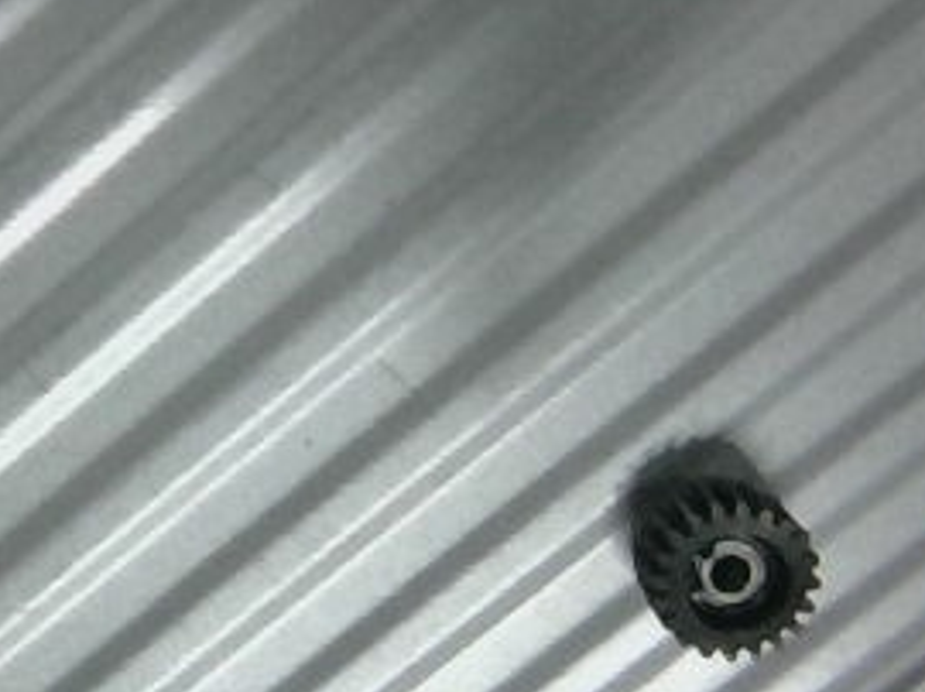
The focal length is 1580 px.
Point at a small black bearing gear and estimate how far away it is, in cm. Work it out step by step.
Position in the image: (724, 556)
Endpoints: (648, 469), (781, 635)
Span in pixels = sqrt((781 - 648)**2 + (635 - 469)**2) = 213 px
Physical span ~ 2.6 cm
Depth = focal length * physical span / span in pixels = 1580 * 2.6 / 213 = 19.3 cm
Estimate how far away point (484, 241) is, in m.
0.197
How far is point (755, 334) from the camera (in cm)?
20.1
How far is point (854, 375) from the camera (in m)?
0.203
